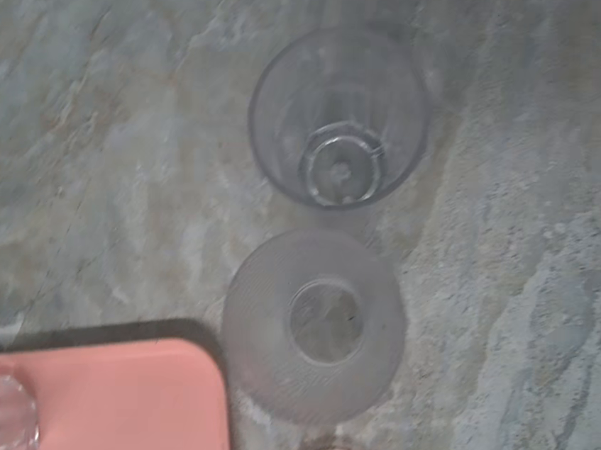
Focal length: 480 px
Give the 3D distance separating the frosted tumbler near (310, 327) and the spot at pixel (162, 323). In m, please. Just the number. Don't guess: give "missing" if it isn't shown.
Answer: 0.098
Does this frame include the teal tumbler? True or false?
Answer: false
